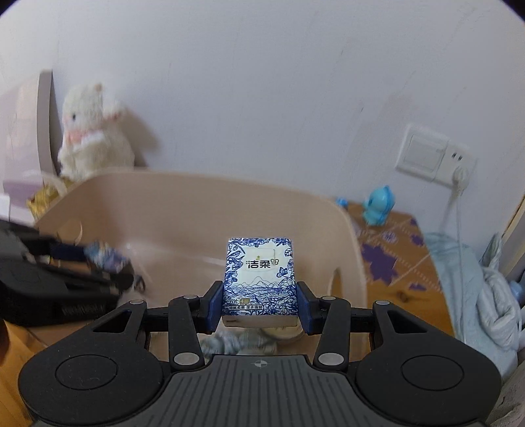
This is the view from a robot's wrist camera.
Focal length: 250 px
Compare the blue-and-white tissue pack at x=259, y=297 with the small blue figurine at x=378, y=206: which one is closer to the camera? It's the blue-and-white tissue pack.
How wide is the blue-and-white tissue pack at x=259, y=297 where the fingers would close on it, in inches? Maybe 1.6 in.
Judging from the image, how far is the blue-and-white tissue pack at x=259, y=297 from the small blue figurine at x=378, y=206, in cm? Just about 31.9 cm.
